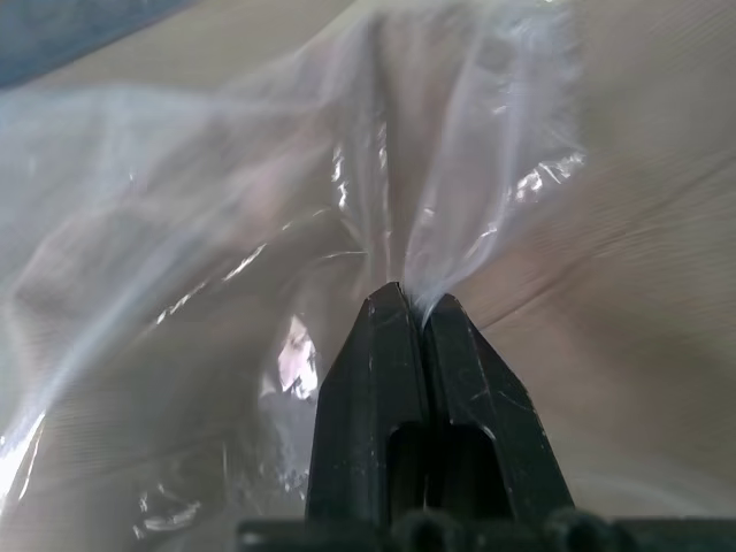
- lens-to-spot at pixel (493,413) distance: 0.063m
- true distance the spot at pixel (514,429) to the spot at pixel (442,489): 0.017m
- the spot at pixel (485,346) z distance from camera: 0.074m
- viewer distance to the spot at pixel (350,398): 0.066m
